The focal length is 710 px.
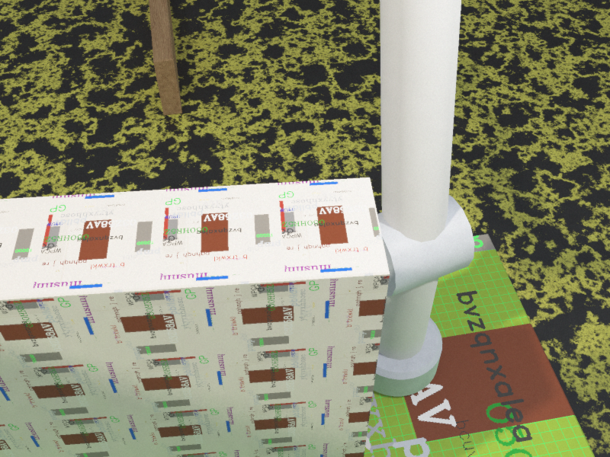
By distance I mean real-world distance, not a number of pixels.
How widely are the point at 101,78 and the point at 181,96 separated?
30.4 centimetres

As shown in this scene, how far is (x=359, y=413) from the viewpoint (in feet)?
1.250

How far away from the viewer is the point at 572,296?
1814mm

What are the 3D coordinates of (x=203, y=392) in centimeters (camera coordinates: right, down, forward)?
(-5.0, 8.1, 35.0)

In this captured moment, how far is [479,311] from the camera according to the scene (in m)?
0.640

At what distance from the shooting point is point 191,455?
402mm

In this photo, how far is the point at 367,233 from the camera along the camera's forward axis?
1.001 feet

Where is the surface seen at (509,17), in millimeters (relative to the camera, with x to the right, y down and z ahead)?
(773, -796, 2682)

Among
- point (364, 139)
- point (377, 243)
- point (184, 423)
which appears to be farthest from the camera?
point (364, 139)

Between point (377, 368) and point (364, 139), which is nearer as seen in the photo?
point (377, 368)

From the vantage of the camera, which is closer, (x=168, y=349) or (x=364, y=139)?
(x=168, y=349)

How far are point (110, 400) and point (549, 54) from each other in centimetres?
248.1

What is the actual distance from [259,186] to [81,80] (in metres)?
2.280

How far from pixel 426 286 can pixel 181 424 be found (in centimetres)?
20.4

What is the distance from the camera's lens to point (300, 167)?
2.133m

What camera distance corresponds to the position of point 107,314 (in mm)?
296

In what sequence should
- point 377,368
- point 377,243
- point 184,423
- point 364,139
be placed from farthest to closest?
point 364,139 > point 377,368 > point 184,423 > point 377,243

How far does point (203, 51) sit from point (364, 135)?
71.7 centimetres

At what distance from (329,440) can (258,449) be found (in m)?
0.041

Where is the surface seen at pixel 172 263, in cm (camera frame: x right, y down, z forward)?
(-5.5, 1.5, 29.4)

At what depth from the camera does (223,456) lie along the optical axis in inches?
15.99

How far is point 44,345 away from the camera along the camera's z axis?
30.9 cm

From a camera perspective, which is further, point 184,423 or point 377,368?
point 377,368
